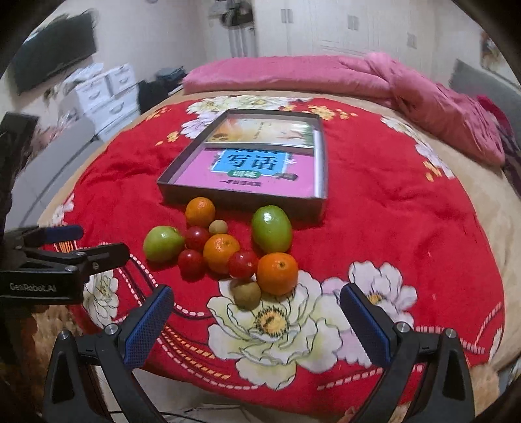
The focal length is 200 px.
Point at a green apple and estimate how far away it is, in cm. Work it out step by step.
Position in the image: (272, 231)
Edge pixels: (252, 230), (291, 227)
Apparent size = √((291 - 252)² + (230 - 227)²) = 39 px
Real size ≈ 4.2 cm
Depth = focal length × real size / apparent size = 200 × 4.2 / 39 = 21.5 cm
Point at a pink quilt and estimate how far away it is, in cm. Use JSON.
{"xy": [371, 80], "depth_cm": 54.5}
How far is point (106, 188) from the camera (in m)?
0.309
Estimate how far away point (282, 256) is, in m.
0.182
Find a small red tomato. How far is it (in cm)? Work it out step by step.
Position in the image: (243, 263)
Edge pixels: (228, 265), (257, 265)
Apparent size = 257 - 228 = 29 px
Real size ≈ 2.6 cm
Depth = focal length × real size / apparent size = 200 × 2.6 / 29 = 17.9 cm
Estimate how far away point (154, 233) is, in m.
0.207
